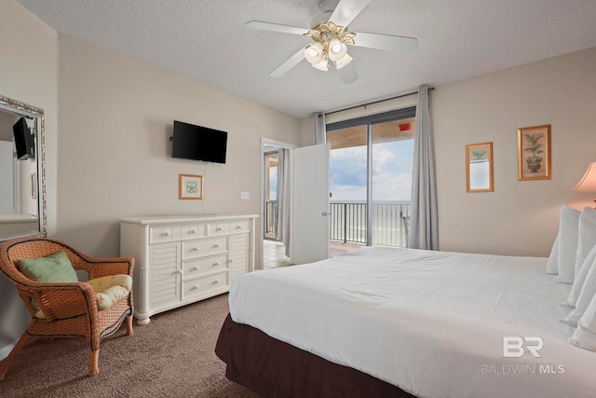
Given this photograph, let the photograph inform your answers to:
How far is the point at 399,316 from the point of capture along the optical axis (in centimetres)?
111

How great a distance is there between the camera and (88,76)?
104 inches

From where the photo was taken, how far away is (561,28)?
7.86 feet

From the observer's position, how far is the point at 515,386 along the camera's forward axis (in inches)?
32.5

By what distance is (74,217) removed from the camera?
2.55 meters

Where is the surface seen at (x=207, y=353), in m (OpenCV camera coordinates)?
(-0.67, 1.15, 2.04)

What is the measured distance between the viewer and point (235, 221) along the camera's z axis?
333 cm

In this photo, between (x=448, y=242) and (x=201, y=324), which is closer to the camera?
(x=201, y=324)

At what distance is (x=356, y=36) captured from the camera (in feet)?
6.59

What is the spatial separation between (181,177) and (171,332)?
1.74m

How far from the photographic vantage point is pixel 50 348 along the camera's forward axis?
2.08 metres

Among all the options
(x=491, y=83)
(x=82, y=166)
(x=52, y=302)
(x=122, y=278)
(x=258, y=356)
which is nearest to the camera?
(x=258, y=356)

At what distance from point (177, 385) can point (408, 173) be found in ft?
13.6

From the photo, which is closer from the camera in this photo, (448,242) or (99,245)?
(99,245)

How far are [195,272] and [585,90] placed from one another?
4.42 m

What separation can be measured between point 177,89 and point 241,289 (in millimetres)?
2747

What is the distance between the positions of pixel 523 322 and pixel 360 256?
4.21ft

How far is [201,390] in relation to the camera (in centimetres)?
164

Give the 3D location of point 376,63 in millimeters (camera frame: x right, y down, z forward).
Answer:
(866, -1485, 3021)

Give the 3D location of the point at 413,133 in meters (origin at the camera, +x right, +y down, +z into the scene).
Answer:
(1.74, -0.98, 4.13)

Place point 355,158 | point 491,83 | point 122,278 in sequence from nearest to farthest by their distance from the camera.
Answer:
1. point 122,278
2. point 491,83
3. point 355,158

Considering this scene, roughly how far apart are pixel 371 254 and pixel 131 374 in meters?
1.92

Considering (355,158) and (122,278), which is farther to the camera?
(355,158)
